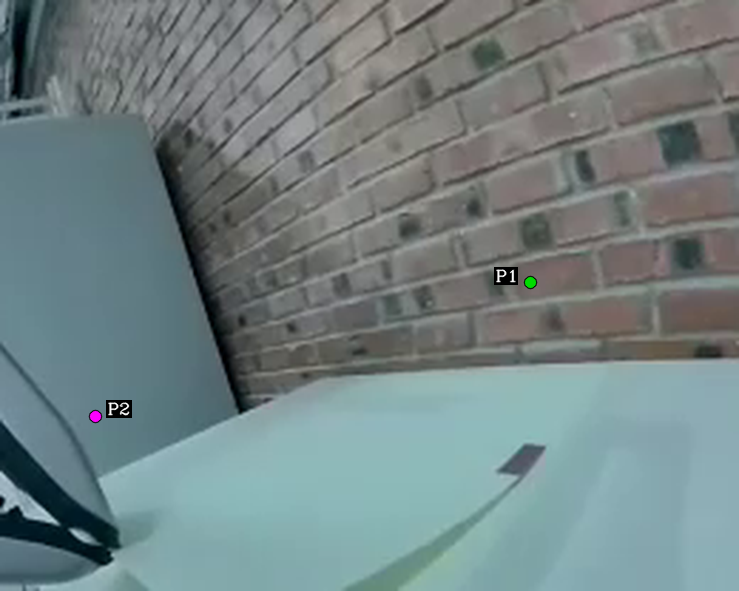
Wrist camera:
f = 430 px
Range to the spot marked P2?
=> 77.4 cm
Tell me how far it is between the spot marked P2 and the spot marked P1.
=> 86.4 cm
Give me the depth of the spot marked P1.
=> 60.4 cm
